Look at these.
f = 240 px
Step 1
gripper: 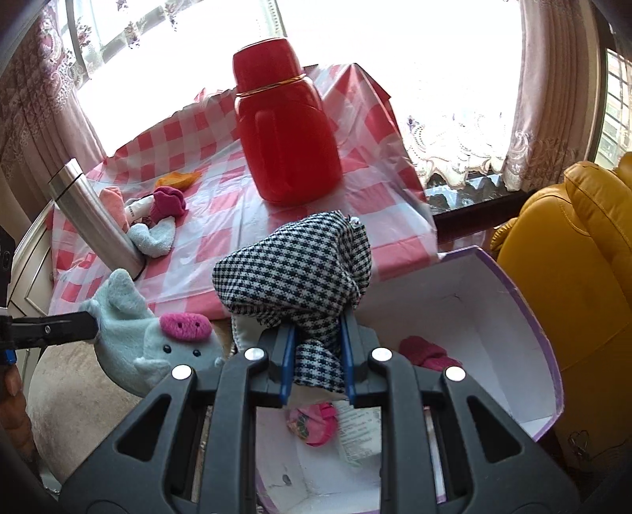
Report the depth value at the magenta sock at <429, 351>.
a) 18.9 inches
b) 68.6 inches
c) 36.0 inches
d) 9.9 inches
d
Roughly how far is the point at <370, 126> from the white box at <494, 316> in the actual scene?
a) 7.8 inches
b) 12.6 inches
b
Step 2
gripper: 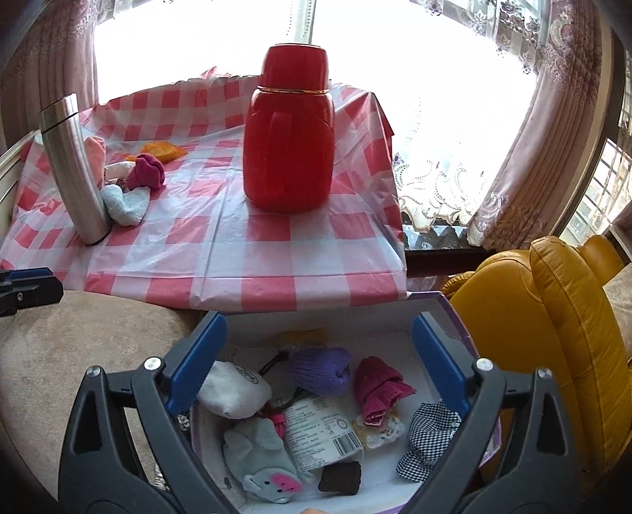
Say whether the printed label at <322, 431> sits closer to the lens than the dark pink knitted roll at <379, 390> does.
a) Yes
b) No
a
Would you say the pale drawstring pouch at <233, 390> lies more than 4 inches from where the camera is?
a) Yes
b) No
a
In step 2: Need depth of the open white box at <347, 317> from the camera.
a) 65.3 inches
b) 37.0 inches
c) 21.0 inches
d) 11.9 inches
d
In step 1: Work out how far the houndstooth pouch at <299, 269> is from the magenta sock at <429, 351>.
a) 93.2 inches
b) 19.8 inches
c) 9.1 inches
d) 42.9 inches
c
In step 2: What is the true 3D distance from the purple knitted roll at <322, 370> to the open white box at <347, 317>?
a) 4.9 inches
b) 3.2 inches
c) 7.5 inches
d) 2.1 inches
b
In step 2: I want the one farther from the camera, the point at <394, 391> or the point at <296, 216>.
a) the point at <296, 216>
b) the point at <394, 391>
a
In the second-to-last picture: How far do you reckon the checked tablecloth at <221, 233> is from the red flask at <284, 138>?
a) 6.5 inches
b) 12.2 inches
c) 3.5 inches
a
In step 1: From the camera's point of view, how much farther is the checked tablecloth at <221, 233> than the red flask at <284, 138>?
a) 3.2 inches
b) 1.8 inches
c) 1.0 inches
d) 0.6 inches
a
